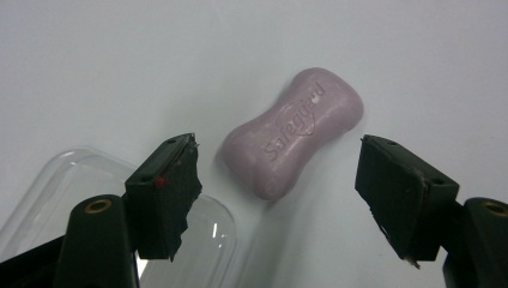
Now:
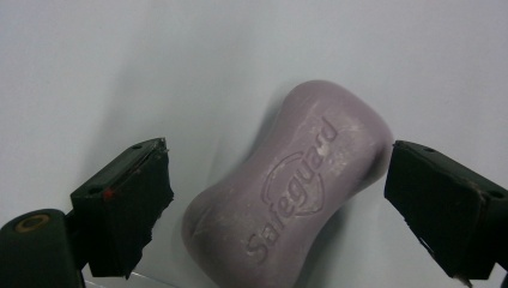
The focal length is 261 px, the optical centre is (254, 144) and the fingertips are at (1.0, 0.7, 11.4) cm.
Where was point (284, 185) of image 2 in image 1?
[290, 117]
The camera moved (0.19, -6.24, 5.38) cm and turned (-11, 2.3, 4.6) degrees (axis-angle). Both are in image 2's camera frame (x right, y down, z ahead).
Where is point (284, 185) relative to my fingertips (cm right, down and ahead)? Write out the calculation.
In image 1: (290, 117)
Lens distortion: small
Without the rotation = (290, 117) rotated by (11, -2.3, -4.6) degrees = (276, 62)
Shift in y = 62 - 185 = -123 px
Pixels from centre = 62 - 144 = -82 px
Depth = (focal length * move down - pixels from centre * move ahead) / shift = (261 * (-6.24) - (-82) * 5.38) / (-123) = (-1628.64 - (-441.16)) / (-123) = -1187.48 / (-123) = 9.7 cm
Right of the camera = (x - centre x) * depth / focal length = (284 - 254) * 9.7 / 261 = 1.1 cm
Down from the camera = (y - centre y) * depth / focal length = (185 - 144) * 9.7 / 261 = 1.5 cm
Offset = (right, down, depth) - fingertips = (1.1, 1.5, 9.7) - (1.0, 0.7, 11.4) = (0.1, 0.8, -1.7) cm
Between the fingers? yes
